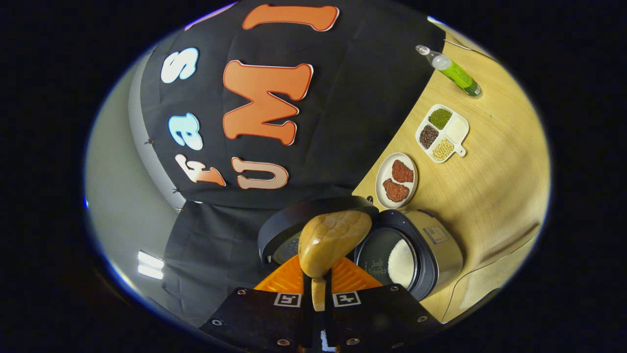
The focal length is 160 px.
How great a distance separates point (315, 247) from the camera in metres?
0.08

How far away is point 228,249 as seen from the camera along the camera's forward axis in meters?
0.85

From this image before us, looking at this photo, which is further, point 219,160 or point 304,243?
point 219,160

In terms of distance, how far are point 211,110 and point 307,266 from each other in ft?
2.21

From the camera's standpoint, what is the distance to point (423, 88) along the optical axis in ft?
1.23

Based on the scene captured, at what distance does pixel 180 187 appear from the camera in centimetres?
88.2

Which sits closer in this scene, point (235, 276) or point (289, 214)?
point (289, 214)

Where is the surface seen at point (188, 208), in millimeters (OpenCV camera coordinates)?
(-1010, 254, 939)

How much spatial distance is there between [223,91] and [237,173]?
49.3 cm

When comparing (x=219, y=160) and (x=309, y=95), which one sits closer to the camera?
(x=309, y=95)

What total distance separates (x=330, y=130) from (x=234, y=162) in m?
0.49

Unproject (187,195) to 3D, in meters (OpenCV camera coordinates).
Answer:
(-1.029, 0.139, 0.959)

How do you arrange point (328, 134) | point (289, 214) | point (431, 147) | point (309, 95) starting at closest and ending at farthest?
point (289, 214), point (431, 147), point (309, 95), point (328, 134)

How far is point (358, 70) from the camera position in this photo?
37.2 cm

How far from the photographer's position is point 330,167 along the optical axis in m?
0.75

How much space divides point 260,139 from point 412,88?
647 millimetres

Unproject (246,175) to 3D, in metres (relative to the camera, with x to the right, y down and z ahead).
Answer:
(-0.372, -0.028, 0.796)

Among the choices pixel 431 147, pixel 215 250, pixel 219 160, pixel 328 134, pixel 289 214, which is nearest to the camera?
pixel 289 214

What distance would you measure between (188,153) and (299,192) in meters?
0.71

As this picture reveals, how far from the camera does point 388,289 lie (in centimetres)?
6.3

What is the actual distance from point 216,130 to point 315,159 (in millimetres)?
472

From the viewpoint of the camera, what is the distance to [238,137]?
0.59 m

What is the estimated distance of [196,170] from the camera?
2.409 ft
